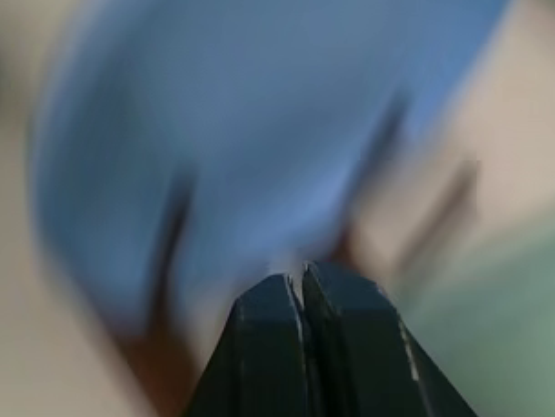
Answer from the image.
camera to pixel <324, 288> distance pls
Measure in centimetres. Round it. Around 8 cm.
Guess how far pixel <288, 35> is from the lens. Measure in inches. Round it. Somewhere near 9 in.
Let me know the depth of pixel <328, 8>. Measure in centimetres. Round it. Roughly 22 cm.
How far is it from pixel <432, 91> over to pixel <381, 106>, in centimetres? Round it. The distance is about 3 cm.
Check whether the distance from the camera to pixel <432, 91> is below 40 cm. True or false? True
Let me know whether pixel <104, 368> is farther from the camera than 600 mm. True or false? False
